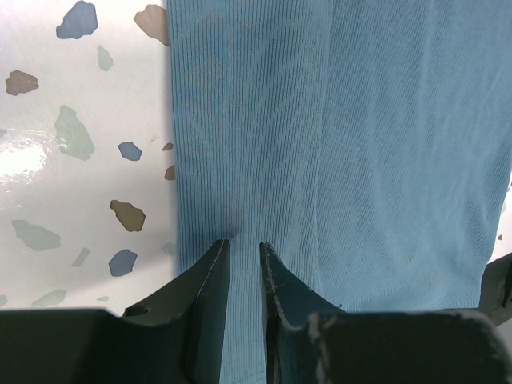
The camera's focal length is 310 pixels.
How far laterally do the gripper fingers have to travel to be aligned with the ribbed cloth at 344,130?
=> Centering the tool tip on the ribbed cloth at 344,130 calls for a sideways translation of 56 millimetres to the right.
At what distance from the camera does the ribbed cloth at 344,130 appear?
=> The distance between the camera and the ribbed cloth at 344,130 comes out to 177 millimetres.
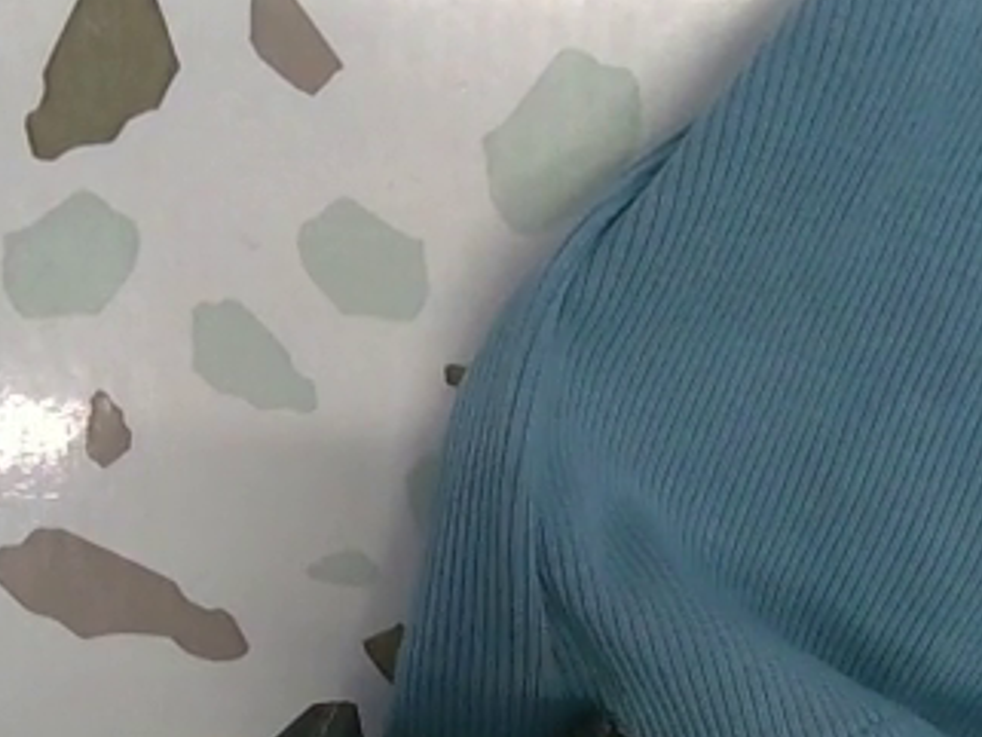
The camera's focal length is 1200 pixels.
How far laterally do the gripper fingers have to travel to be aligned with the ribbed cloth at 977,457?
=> Centering the tool tip on the ribbed cloth at 977,457 calls for a sideways translation of 64 millimetres to the right.
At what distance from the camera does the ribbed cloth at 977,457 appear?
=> The distance between the camera and the ribbed cloth at 977,457 comes out to 148 millimetres.
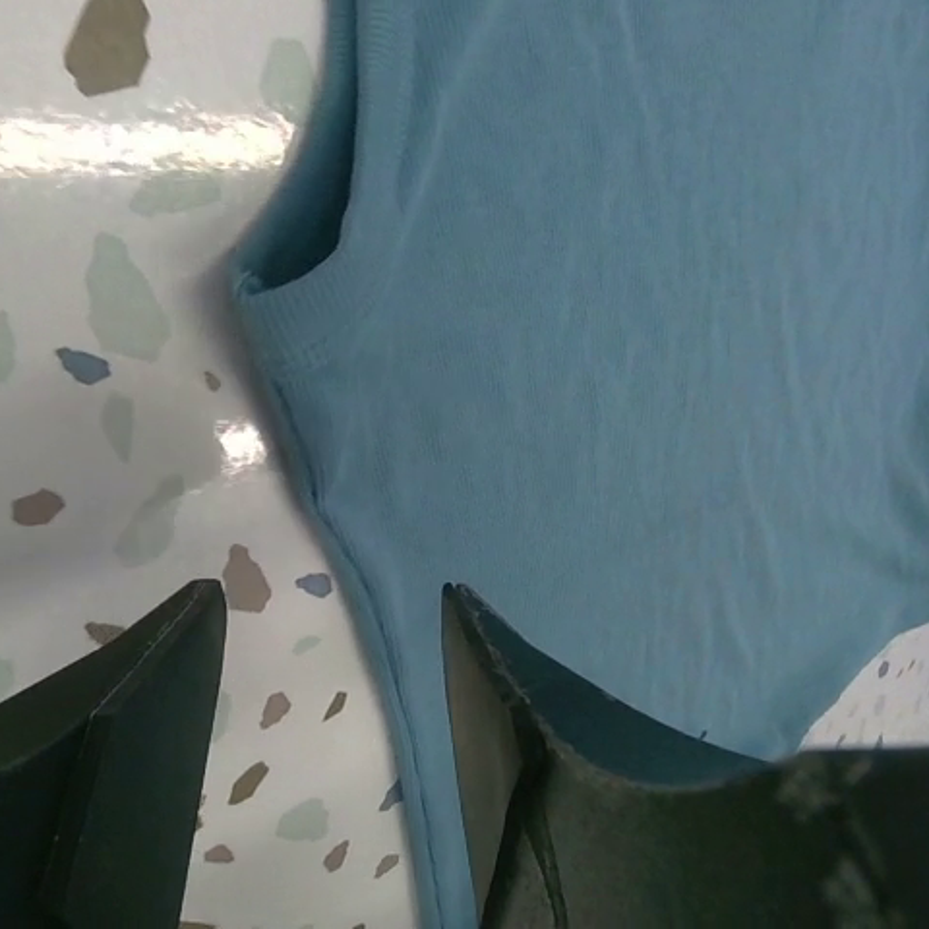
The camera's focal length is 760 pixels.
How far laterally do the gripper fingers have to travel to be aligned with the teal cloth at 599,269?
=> Centering the tool tip on the teal cloth at 599,269 calls for a sideways translation of 79 millimetres to the right.
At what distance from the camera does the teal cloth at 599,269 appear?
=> The distance between the camera and the teal cloth at 599,269 comes out to 231 millimetres.
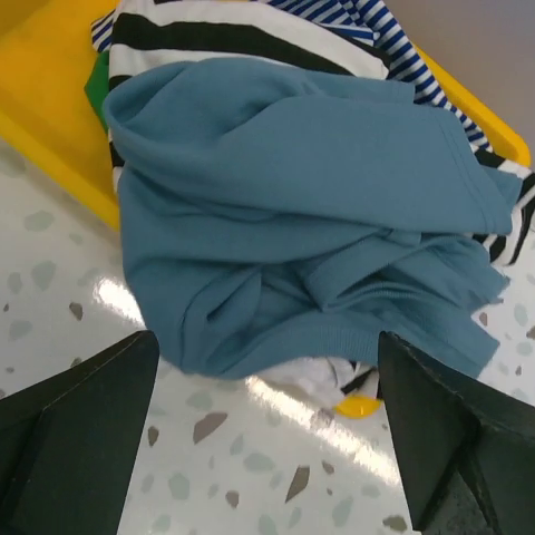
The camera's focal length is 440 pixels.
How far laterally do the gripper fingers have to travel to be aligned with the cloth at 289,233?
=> Centering the tool tip on the cloth at 289,233 calls for a sideways translation of 8 millimetres to the right.
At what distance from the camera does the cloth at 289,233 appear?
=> The distance between the camera and the cloth at 289,233 comes out to 233 millimetres.
